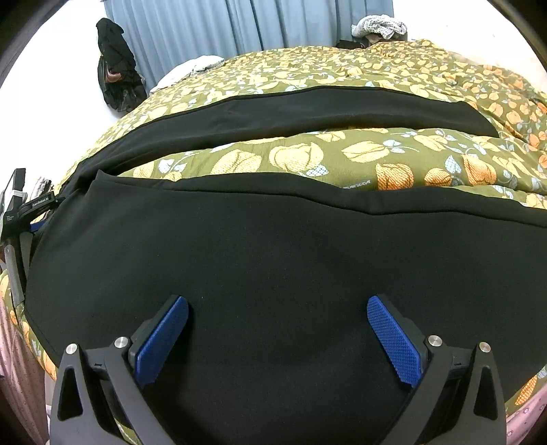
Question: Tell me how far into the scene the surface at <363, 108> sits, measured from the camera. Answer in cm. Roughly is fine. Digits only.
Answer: 24

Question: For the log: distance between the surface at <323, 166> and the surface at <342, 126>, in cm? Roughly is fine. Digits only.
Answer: 9

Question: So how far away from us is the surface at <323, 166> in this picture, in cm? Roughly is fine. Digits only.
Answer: 16

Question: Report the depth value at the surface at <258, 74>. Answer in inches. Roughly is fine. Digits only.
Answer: 20

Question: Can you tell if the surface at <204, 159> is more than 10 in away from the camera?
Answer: nope

